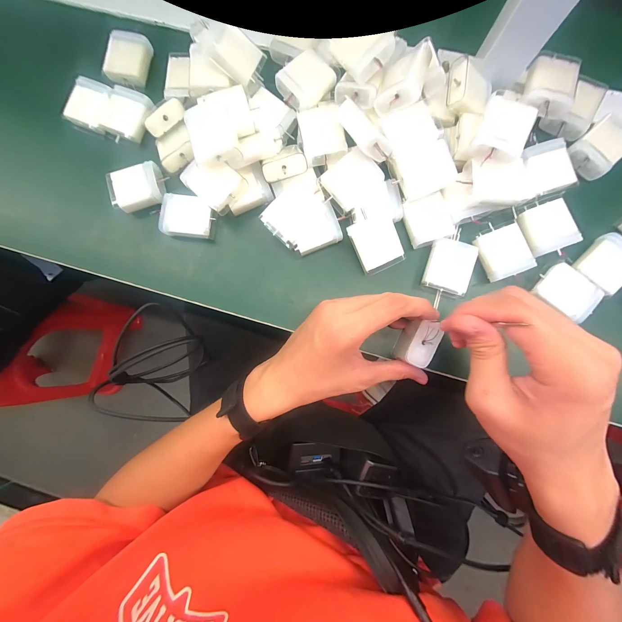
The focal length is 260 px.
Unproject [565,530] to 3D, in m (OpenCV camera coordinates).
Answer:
(0.170, 0.147, 0.177)

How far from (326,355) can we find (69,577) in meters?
0.263

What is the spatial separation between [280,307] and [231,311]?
0.051m

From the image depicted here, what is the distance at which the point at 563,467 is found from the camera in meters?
0.160

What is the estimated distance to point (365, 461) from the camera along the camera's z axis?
13.13 inches

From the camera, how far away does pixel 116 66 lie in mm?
288

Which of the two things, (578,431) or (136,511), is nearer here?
(578,431)

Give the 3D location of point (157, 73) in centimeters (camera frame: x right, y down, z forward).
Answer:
(-18.0, -27.9, 31.1)

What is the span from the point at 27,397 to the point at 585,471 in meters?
1.125

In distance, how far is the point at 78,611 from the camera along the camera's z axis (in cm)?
17.0

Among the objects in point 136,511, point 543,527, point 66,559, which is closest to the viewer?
point 543,527

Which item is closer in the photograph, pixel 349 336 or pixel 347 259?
pixel 349 336

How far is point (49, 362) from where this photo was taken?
107.2cm

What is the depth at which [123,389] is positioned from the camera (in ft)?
3.505

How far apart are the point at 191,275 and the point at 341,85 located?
0.803ft

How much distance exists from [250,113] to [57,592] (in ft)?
1.426

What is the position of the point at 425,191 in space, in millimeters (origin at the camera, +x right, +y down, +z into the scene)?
(112, -117, 258)

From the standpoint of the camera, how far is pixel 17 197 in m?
0.300

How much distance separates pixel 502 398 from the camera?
163 mm

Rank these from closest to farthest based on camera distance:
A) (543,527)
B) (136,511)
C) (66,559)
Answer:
1. (543,527)
2. (66,559)
3. (136,511)

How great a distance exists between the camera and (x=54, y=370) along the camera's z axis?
105.7cm

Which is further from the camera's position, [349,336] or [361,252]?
[361,252]

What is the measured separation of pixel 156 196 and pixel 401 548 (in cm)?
52.0
